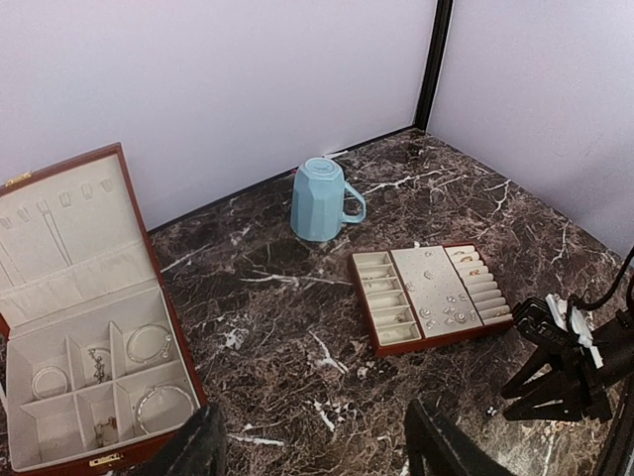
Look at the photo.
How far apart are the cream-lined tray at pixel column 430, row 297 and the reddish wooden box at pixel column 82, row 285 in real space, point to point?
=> 43.6 centimeters
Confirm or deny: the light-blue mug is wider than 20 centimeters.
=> No
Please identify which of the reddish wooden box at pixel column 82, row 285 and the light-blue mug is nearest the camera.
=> The reddish wooden box
